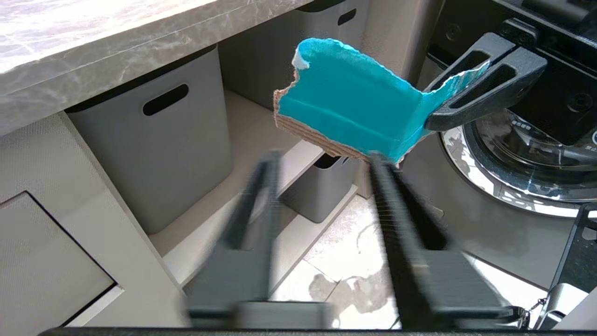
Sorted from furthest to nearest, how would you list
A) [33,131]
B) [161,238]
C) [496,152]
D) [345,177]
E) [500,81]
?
1. [345,177]
2. [496,152]
3. [161,238]
4. [33,131]
5. [500,81]

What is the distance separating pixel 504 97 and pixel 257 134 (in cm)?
67.8

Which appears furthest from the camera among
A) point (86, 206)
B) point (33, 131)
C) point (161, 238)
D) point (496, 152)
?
point (496, 152)

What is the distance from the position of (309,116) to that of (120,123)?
1.168 feet

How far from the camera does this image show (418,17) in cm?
72.3

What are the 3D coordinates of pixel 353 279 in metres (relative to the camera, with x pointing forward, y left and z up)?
(1.033, -0.191, -0.371)

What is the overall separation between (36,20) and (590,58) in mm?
377

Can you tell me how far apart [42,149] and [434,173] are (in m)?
0.94

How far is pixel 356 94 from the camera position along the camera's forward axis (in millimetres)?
134

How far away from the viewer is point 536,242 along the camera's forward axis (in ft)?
2.93

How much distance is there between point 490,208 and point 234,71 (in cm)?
86.3

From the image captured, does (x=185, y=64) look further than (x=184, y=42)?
Yes

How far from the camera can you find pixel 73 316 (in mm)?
364

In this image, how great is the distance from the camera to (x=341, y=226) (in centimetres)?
118.4

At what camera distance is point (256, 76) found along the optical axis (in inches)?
32.18

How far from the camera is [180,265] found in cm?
53.4

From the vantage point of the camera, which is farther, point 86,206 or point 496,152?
point 496,152

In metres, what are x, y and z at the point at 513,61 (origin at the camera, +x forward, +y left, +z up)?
(0.160, -0.115, 0.059)

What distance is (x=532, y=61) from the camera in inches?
6.26

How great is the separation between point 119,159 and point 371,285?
87.1 cm

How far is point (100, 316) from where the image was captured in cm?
38.1

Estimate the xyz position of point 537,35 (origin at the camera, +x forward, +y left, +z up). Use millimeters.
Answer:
(161, -129, 73)

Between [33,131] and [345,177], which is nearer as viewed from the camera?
[33,131]
